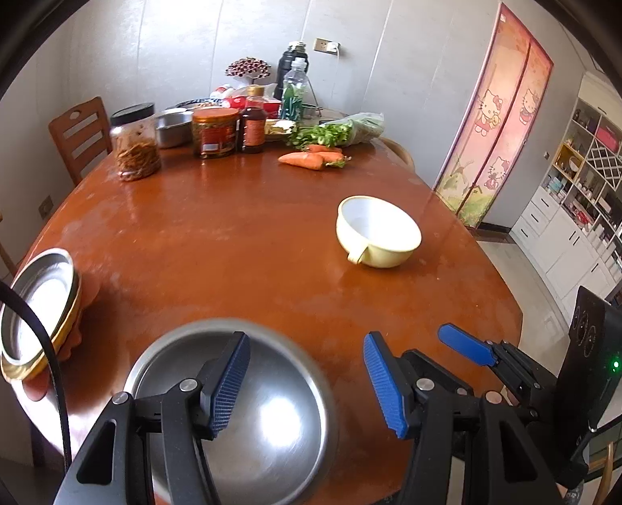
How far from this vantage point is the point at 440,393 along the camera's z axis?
0.216ft

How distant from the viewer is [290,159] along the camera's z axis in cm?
47.5

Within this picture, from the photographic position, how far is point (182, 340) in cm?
13.5

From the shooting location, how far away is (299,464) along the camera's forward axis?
0.102m

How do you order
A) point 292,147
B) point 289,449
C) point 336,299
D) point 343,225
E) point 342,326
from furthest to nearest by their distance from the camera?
point 292,147, point 343,225, point 336,299, point 342,326, point 289,449

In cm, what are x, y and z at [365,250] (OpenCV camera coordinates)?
(6.1, -0.3, 27.1)

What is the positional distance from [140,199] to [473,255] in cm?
60.4

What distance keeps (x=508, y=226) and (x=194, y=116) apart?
329.8cm

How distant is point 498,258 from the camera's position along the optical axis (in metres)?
1.958

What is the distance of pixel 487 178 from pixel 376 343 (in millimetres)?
2315

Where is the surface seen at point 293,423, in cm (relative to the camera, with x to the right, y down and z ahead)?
(-1.1, 10.4, 12.4)

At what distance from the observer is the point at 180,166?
1.403ft

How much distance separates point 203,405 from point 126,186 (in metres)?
0.461

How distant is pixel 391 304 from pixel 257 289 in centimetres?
15.2

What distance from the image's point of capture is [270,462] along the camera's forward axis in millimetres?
112

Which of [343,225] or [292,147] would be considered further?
[292,147]

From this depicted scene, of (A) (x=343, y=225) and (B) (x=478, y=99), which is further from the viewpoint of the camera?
(B) (x=478, y=99)

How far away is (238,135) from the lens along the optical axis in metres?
0.483

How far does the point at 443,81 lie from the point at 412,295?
1541 millimetres

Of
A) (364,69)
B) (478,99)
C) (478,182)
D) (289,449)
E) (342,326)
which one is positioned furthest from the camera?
(478,182)

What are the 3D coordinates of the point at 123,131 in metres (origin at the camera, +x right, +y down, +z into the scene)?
(-0.330, -0.225, 0.302)

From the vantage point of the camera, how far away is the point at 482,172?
5.405 feet

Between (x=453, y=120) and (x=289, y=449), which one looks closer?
(x=289, y=449)
